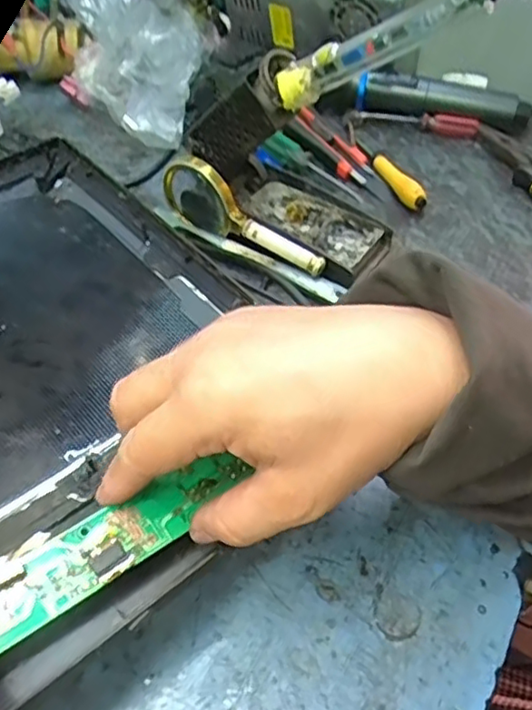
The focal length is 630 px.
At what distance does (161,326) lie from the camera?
0.395 metres

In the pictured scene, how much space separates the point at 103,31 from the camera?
1.936 feet

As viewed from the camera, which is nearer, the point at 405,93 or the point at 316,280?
the point at 316,280

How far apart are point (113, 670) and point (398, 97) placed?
22.94 inches

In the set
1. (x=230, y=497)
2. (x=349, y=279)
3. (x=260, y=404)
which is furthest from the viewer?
(x=349, y=279)

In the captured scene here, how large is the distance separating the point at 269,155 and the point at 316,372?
0.417 metres

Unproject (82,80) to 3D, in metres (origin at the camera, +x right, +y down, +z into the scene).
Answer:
(-0.175, -0.261, 0.631)

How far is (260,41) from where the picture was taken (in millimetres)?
720

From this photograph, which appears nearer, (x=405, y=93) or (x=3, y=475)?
(x=3, y=475)

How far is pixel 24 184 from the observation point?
1.592 ft

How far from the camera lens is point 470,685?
0.305m

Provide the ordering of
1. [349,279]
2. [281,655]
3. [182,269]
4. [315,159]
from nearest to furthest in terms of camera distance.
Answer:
1. [281,655]
2. [182,269]
3. [349,279]
4. [315,159]

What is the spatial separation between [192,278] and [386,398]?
213 millimetres

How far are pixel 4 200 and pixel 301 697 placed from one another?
0.393 meters

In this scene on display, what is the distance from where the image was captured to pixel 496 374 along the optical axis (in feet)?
0.811

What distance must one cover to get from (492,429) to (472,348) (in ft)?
0.118

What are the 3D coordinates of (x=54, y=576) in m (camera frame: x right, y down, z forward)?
(-0.092, 0.097, 0.270)

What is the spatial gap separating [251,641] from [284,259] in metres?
0.281

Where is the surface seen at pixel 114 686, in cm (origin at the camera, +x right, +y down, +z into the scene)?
(-7.7, 16.8, 30.7)

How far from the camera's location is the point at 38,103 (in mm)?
691

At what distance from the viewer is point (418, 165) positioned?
0.620 m

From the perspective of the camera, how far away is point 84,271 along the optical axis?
430 millimetres

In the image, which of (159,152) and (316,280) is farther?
(159,152)
